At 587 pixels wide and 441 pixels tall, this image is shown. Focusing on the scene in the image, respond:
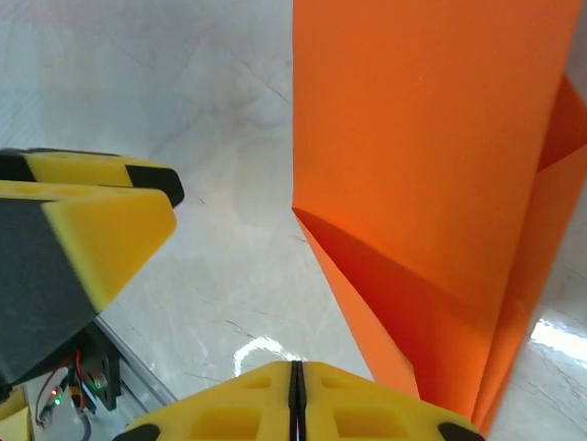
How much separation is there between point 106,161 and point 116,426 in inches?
12.55

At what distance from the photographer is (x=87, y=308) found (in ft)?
0.385

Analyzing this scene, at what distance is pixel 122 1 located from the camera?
23.8 centimetres

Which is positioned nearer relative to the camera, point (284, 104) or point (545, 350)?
point (545, 350)

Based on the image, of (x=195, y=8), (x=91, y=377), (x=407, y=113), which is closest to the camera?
(x=407, y=113)

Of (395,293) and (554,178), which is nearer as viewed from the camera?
(554,178)

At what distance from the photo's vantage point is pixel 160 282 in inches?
10.55

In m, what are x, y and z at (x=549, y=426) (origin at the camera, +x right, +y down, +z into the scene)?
(0.074, 0.059, 0.112)

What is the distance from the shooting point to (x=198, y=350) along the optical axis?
247 millimetres

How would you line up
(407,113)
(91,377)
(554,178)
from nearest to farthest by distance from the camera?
(554,178) < (407,113) < (91,377)

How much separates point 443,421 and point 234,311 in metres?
0.161

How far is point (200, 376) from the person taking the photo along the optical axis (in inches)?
9.91

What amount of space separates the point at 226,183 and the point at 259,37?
6.9cm

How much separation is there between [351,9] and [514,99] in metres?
0.061

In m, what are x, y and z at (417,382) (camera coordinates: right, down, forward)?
(0.042, 0.055, 0.134)

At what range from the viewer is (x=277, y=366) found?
8.5cm

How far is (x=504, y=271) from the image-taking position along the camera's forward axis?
10.9cm

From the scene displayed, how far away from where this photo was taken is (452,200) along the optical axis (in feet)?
0.382

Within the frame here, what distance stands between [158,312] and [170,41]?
17.5cm

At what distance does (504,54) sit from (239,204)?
0.415 feet

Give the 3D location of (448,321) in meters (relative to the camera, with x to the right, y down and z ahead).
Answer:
(0.048, 0.031, 0.123)

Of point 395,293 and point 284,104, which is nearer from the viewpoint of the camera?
point 395,293

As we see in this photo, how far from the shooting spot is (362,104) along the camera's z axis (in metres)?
0.134
